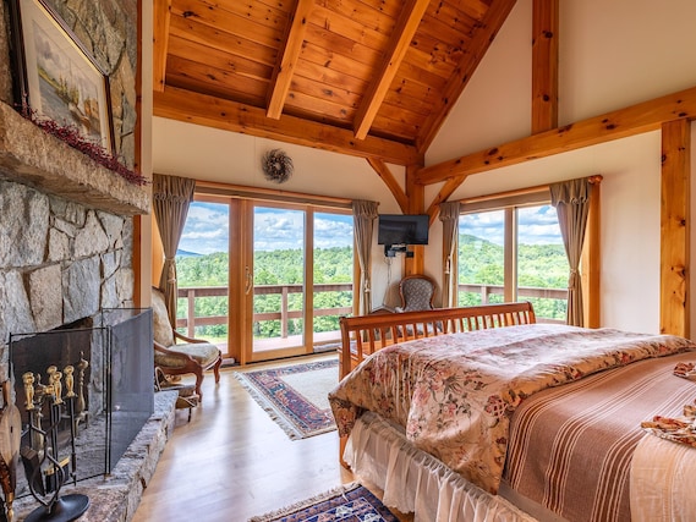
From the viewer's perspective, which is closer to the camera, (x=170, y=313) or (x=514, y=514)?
(x=514, y=514)

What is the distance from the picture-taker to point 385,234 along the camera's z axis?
4.87 meters

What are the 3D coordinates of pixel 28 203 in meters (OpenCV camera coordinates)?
(-1.20, -0.22, 1.22)

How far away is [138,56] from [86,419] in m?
2.34

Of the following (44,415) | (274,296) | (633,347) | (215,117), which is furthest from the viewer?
(274,296)

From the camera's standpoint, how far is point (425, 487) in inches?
61.6

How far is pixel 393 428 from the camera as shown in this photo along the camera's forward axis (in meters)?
1.78

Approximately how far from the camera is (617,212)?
132 inches

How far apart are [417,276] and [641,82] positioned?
123 inches

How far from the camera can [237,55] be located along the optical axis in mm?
3531

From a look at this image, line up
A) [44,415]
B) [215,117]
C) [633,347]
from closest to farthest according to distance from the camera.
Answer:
[44,415], [633,347], [215,117]

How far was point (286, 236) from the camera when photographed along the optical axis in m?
4.30

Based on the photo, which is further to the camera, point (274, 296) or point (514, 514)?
point (274, 296)

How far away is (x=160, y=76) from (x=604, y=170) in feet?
14.4

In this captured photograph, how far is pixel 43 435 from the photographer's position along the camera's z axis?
127cm

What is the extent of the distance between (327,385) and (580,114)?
3765 millimetres

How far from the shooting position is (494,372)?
1394mm

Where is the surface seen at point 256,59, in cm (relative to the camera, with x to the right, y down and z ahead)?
(-100, -217, 361)

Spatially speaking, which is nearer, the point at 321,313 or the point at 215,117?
the point at 215,117

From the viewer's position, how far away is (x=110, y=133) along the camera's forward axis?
185 centimetres

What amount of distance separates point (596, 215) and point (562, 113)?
116 cm

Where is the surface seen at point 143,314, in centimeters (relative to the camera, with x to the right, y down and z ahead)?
(-123, 32, 198)

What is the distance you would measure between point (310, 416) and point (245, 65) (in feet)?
11.8
